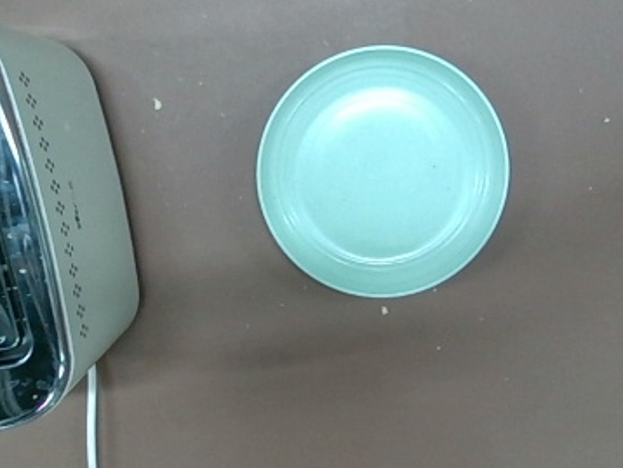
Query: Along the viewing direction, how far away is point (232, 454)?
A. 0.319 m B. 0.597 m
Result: B.
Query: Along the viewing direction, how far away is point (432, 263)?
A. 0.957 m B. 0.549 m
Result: B.
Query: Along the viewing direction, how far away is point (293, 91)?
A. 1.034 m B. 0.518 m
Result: B.
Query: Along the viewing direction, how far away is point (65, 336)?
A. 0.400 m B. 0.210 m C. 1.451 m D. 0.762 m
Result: A.
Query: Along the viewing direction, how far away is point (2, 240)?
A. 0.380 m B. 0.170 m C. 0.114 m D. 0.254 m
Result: A.
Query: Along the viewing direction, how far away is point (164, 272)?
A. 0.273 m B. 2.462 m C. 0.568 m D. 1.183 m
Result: C.
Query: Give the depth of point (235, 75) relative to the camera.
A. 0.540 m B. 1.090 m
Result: A.
